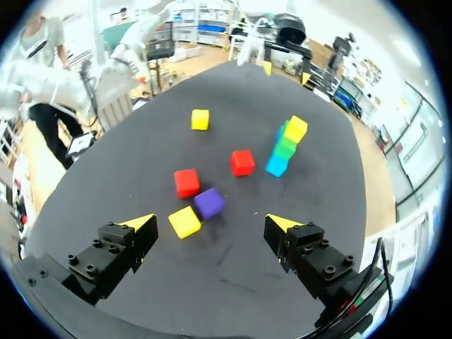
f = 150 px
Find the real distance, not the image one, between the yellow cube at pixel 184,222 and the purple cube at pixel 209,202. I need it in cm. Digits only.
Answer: 4.1
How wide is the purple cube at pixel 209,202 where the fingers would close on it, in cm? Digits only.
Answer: 3.6
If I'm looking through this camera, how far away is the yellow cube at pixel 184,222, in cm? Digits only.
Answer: 17.1
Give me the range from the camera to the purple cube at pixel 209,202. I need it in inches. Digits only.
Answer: 7.5
